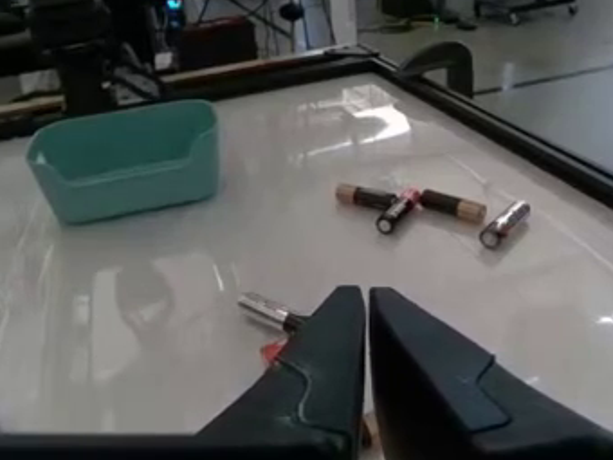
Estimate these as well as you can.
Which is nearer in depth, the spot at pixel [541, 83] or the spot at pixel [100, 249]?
spot at pixel [100, 249]

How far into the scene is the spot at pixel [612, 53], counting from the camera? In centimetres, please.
344.7

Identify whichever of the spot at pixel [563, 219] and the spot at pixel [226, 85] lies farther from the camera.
spot at pixel [226, 85]

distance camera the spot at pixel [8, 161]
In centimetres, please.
61.6

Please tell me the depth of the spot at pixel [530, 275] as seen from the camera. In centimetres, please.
36.0

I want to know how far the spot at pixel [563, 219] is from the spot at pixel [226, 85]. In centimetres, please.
47.6

